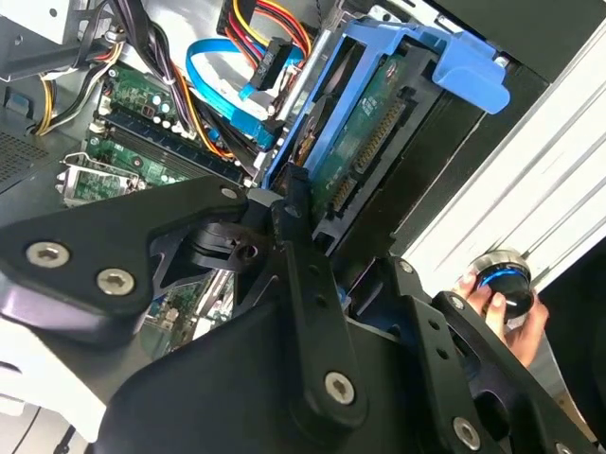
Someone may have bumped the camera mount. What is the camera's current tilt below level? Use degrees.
59°
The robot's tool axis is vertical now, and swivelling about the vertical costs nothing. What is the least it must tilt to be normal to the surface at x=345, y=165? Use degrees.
84°
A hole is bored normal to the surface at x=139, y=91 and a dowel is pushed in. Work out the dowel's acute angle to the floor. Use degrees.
82°
